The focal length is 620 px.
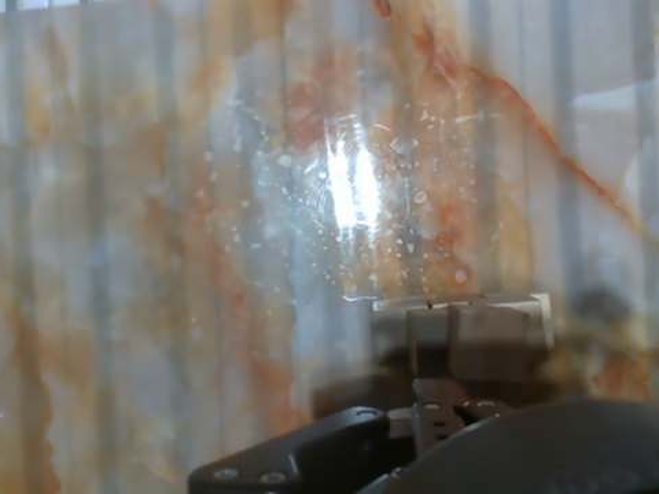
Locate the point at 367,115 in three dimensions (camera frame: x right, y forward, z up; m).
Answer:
(0.022, 0.359, 0.076)

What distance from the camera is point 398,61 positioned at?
0.358 m

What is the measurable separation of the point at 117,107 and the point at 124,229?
72 mm

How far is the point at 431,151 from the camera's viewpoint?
0.356 metres

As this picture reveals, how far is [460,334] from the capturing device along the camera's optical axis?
0.281m

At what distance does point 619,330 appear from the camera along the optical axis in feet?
1.151

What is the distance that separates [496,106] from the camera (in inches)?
13.95

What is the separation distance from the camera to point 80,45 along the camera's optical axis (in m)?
0.368

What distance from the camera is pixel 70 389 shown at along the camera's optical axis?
14.47 inches

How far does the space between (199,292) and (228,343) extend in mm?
34

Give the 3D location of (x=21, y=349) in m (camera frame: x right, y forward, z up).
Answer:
(-0.182, 0.369, -0.060)

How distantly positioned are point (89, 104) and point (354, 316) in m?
0.199

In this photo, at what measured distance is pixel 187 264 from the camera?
1.194 feet

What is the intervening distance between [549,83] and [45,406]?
1.139ft

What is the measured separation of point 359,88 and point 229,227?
0.361 feet

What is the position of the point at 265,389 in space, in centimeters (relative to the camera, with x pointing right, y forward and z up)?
(-3.7, 36.2, -8.3)

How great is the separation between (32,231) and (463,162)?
0.256 m

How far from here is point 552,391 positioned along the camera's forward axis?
353 millimetres
